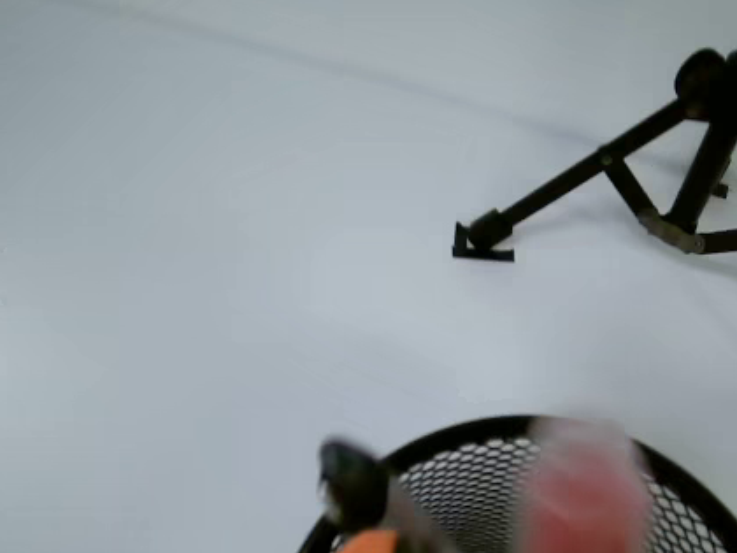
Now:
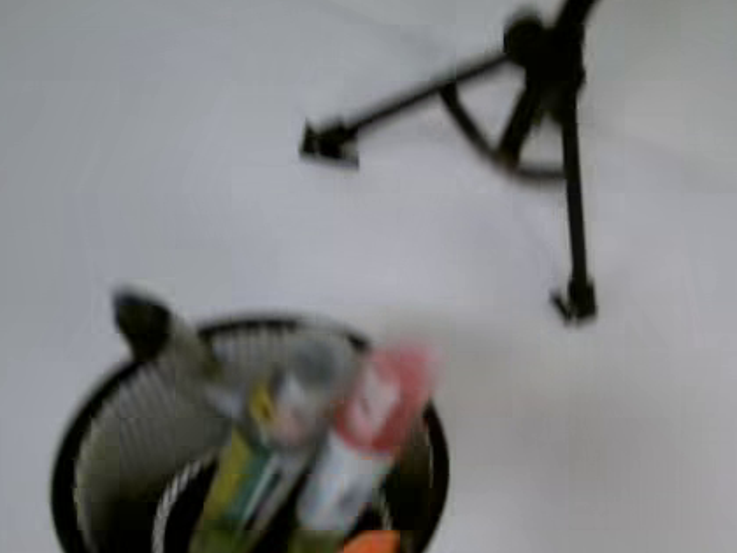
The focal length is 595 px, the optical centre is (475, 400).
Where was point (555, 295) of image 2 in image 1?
out of view
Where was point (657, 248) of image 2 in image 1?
out of view
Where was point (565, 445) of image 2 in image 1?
out of view
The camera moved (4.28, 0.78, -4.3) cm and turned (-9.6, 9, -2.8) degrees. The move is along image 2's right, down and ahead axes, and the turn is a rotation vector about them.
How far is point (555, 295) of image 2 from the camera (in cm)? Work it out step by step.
Match in image 1: out of view, so can't triangulate
Estimated depth ≈ 32.6 cm
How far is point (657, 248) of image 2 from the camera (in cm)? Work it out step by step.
Match in image 1: out of view, so can't triangulate
Estimated depth ≈ 36.8 cm
